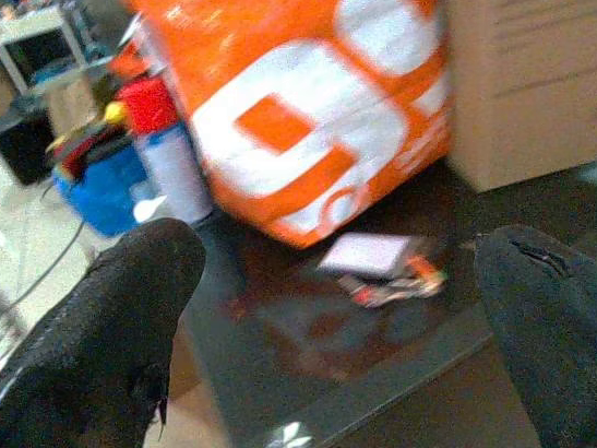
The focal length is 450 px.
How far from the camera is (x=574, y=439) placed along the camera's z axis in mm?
69

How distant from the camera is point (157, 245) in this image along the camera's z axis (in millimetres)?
83

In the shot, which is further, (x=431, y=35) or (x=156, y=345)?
(x=431, y=35)

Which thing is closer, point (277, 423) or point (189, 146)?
point (277, 423)

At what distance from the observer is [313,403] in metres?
0.37

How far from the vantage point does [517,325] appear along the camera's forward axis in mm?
84

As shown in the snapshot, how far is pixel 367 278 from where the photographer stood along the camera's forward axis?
1.495 feet

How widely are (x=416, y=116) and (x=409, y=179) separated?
99mm

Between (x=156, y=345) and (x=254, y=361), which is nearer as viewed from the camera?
(x=156, y=345)

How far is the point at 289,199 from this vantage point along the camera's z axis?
1.573ft

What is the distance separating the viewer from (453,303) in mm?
416

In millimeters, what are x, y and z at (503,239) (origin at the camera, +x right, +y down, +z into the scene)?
(42, 3, 91)

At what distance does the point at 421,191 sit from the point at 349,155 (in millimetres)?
131

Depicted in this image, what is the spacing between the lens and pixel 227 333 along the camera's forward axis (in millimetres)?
452

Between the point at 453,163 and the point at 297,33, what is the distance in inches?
11.12

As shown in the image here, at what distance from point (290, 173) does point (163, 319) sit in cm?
38.9

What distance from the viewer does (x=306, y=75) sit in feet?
1.38

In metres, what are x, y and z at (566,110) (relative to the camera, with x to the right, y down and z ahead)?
(0.296, -0.125, 0.483)

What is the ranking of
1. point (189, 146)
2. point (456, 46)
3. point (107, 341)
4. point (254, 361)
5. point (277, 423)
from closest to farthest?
1. point (107, 341)
2. point (277, 423)
3. point (254, 361)
4. point (456, 46)
5. point (189, 146)

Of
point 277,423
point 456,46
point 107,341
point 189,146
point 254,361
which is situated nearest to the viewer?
point 107,341

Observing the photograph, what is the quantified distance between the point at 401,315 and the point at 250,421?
16.3 cm

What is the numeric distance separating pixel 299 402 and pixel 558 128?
0.41 m

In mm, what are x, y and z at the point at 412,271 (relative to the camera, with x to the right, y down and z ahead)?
(113, 47, 445)
